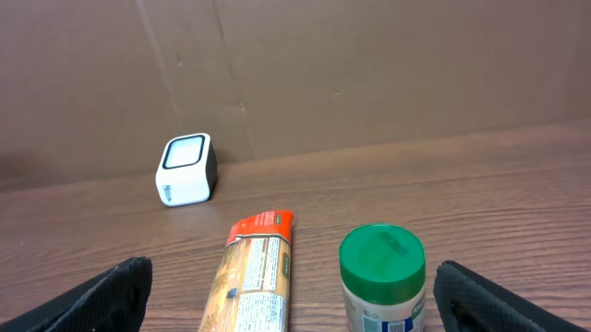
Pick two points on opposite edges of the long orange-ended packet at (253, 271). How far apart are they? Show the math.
Actual size ≈ 7.9 cm
Opposite edges: (218, 270), (289, 273)
Apparent size = √((289 − 218)² + (273 − 270)²) = 71 px
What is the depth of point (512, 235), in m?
0.336
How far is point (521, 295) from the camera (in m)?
0.270
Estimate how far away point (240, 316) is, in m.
0.262
